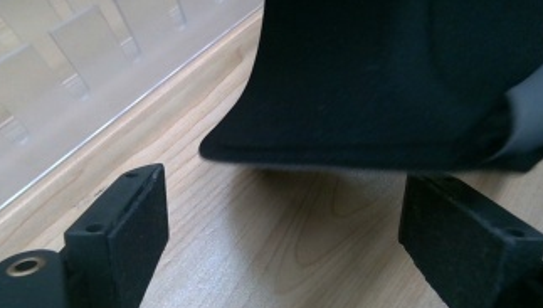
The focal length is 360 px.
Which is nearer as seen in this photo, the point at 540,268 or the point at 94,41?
the point at 540,268

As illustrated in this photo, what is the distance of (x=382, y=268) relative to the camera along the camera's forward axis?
15.3cm

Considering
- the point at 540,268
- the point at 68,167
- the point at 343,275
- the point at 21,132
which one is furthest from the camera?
the point at 68,167

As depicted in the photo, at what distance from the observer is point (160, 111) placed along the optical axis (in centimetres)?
22.6

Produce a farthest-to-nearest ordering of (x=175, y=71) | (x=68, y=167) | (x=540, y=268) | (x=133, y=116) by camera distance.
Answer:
(x=175, y=71) → (x=133, y=116) → (x=68, y=167) → (x=540, y=268)

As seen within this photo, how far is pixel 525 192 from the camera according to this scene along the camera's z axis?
17.2 centimetres

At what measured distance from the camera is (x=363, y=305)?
0.473 ft

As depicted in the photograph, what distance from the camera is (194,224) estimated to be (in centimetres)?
17.3

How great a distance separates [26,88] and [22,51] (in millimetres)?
18

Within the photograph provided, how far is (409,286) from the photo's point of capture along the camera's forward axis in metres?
0.148

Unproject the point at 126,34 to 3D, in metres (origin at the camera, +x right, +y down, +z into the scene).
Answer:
(-0.082, -0.068, 0.204)

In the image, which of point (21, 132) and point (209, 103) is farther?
point (209, 103)

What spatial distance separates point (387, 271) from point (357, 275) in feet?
0.041

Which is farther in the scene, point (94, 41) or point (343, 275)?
point (94, 41)

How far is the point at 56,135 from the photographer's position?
0.631 feet

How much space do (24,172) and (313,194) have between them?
15.4 cm

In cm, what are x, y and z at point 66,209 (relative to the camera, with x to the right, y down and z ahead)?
(-10.8, 2.9, 18.3)

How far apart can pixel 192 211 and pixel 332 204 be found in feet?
0.224

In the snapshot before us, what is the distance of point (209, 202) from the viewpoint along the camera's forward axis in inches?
7.09

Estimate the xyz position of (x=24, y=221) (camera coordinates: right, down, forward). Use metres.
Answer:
(-0.130, 0.035, 0.180)

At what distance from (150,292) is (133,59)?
0.442 feet

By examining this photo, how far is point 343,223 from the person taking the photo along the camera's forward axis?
168 millimetres

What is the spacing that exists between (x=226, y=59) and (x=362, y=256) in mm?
163
